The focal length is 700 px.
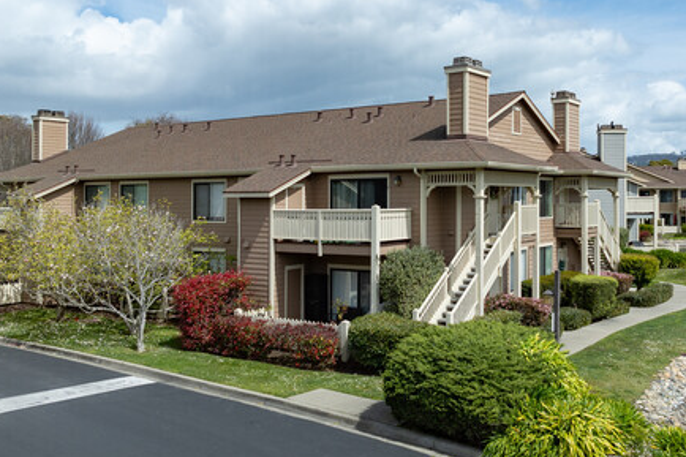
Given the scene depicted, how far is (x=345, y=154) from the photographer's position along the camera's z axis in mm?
23401

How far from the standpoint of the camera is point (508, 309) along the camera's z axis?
21.2 meters

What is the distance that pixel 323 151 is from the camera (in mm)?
24285

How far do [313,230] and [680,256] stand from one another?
94.6ft

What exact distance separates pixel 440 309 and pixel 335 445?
9.04 m

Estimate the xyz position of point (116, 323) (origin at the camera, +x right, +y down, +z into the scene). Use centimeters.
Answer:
(-730, 307, 2329)

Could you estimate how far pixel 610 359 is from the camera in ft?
58.3

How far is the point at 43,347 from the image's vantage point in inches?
768

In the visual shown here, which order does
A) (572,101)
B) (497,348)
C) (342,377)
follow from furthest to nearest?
(572,101) > (342,377) > (497,348)

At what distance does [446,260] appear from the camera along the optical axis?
72.1 feet

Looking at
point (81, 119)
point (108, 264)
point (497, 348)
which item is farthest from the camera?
point (81, 119)

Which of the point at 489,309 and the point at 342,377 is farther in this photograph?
the point at 489,309

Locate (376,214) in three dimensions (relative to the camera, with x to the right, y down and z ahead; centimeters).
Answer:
(99, -41, 1985)

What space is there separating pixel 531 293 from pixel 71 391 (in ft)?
51.2

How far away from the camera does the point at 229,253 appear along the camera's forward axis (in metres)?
24.7

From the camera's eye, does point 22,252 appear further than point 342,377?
Yes

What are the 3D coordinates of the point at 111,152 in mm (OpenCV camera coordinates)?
(-9993, -3300, 31222)

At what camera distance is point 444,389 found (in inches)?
410

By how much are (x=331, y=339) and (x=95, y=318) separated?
36.9ft

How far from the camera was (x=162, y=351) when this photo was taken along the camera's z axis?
1883cm

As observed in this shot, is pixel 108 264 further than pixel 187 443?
Yes

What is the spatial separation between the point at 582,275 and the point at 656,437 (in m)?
15.3

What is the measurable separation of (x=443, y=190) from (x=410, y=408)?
11.9 meters
